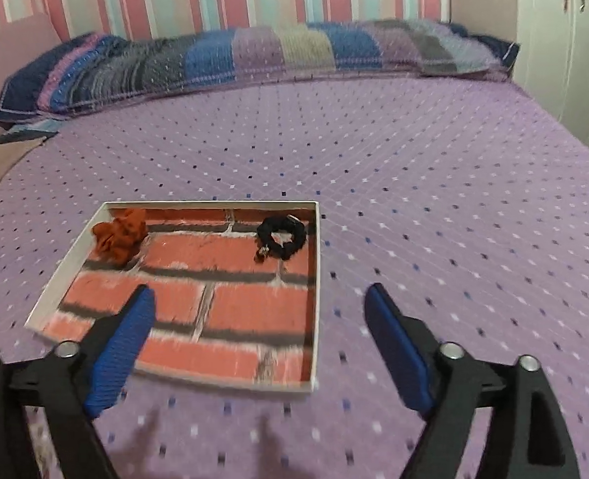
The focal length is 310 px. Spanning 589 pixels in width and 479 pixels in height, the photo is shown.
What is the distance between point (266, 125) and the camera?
633 millimetres

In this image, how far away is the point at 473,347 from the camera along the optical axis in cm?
26.7

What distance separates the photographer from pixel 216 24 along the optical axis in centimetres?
121.8

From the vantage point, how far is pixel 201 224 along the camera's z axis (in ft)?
1.363

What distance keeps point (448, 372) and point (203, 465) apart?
9.06 inches

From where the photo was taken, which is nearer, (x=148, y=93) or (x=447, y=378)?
(x=447, y=378)

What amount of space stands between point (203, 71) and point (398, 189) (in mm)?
742

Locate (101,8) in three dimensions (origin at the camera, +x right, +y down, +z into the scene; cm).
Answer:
(-99.9, -122.4, 103.4)

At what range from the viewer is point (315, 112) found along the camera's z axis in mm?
676

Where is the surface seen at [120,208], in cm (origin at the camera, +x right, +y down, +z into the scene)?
(-26.6, -4.3, 41.4)

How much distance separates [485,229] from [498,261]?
0.061 m

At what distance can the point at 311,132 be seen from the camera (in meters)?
0.598

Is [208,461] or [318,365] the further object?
[318,365]

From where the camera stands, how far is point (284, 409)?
0.242m

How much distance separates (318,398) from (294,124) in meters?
0.544

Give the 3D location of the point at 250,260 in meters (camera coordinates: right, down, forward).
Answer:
(-0.052, 0.025, 0.367)

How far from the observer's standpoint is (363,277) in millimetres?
345

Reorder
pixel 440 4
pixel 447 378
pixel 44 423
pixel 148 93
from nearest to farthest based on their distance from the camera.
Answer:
1. pixel 447 378
2. pixel 44 423
3. pixel 148 93
4. pixel 440 4

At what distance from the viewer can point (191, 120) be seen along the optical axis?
69.6 cm

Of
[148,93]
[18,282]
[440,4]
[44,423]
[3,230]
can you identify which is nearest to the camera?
[44,423]

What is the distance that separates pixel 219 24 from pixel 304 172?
1258 mm

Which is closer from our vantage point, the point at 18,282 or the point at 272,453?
the point at 272,453

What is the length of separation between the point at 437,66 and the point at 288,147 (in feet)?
2.477
